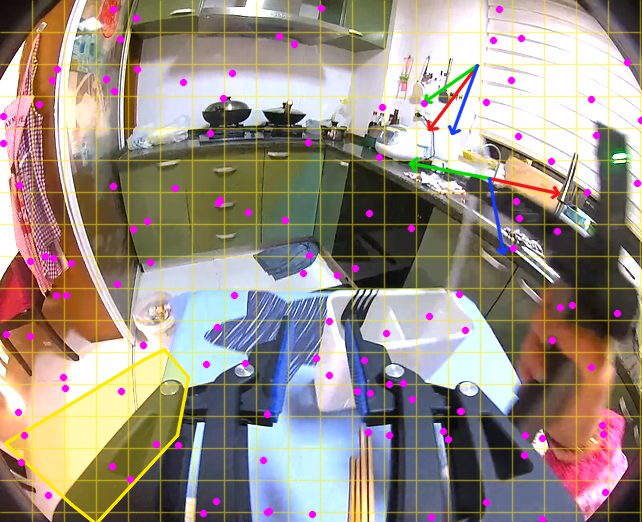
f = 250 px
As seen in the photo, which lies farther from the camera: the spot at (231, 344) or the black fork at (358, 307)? The spot at (231, 344).
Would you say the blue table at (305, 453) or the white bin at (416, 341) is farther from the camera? The blue table.
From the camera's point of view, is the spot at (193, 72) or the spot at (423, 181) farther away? The spot at (193, 72).
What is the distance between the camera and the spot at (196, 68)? 116.2 centimetres.
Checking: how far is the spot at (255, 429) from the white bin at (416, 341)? 21.2 centimetres.
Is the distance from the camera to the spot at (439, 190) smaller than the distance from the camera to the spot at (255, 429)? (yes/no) No.
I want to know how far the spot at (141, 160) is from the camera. 98.9 centimetres.
